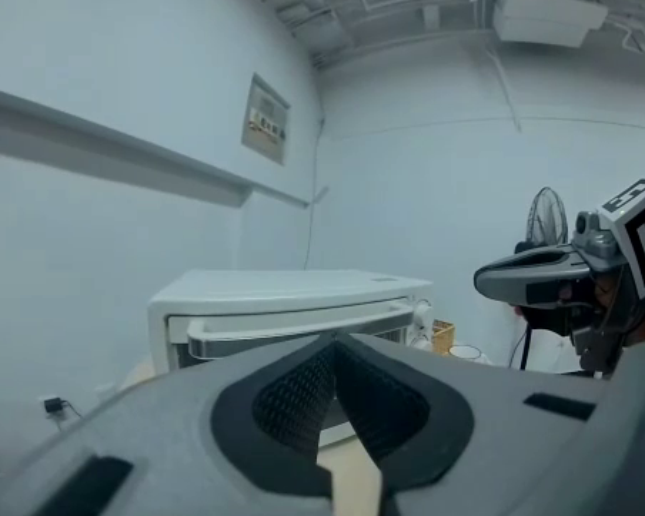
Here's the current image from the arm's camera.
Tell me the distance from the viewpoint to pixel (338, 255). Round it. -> 173 centimeters
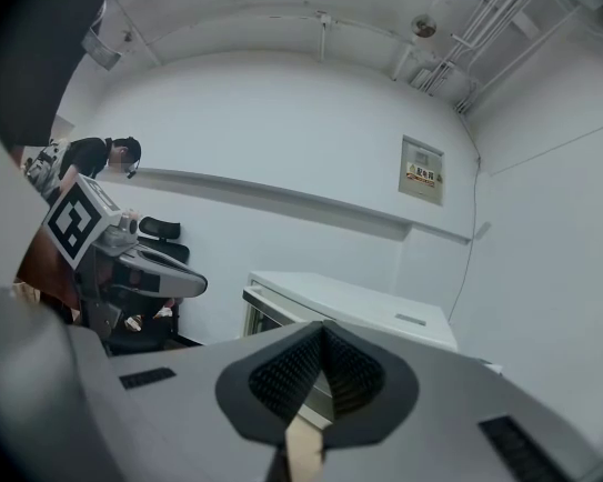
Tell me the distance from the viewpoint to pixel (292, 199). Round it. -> 128 centimeters
